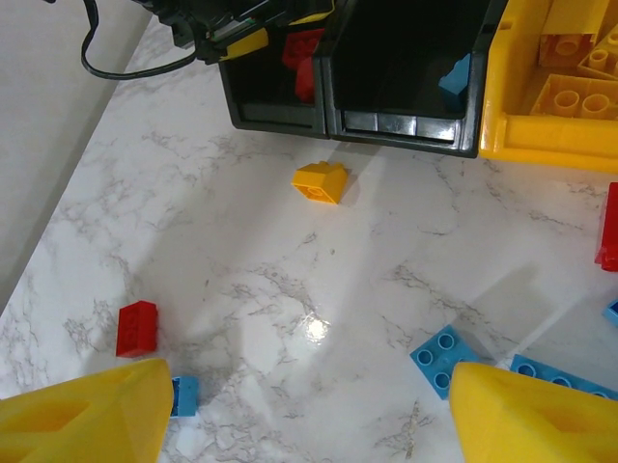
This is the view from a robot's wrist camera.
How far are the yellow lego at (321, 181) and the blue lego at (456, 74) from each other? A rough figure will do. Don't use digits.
thirteen centimetres
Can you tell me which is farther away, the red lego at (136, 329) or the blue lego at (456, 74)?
the red lego
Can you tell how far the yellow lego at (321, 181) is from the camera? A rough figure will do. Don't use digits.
thirty centimetres
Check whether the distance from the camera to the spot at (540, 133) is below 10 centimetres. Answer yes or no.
no
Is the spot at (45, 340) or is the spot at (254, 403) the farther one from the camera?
the spot at (45, 340)
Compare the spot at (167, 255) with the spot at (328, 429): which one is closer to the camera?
the spot at (328, 429)
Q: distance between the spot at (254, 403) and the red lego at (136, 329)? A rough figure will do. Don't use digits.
fourteen centimetres
